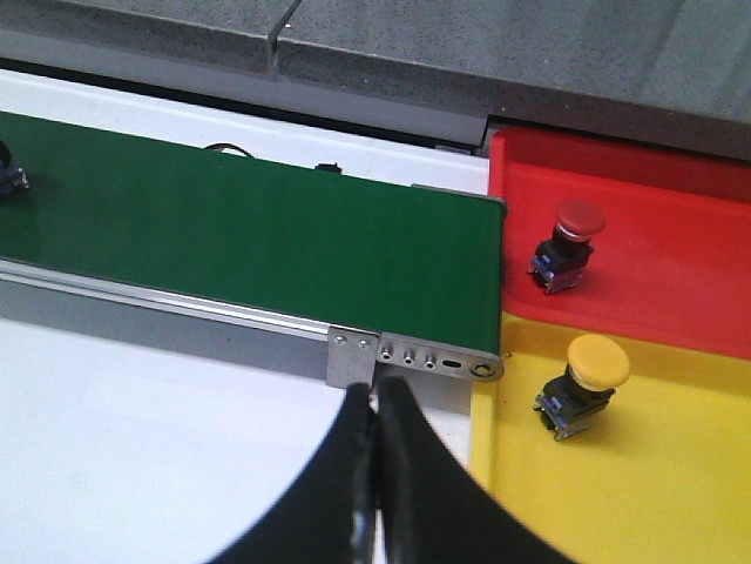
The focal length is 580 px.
Operator: Does the red button at (580, 216) lie to the left of the gripper?
A) Yes
B) No
Robot: B
Operator: To bring the red button at (580, 216) over to the yellow tray at (650, 487), does the robot need to move it down or up in the image?
A) down
B) up
Robot: A
Operator: Relative to the yellow tray at (650, 487), how far left/right, up/down and forward/back is the yellow button at (599, 361), using the camera's directions?
A) right by 0.04 m; up by 0.09 m; back by 0.03 m
B) left by 0.04 m; down by 0.09 m; back by 0.03 m
C) right by 0.04 m; down by 0.09 m; back by 0.03 m
D) left by 0.04 m; up by 0.09 m; back by 0.03 m
Robot: D
Operator: Say the robot moves its gripper 0.5 m forward in the direction it's pointing. Would the fingertips end up past where they'd be level with the red button at (580, 216)?
A) Yes
B) No
Robot: A
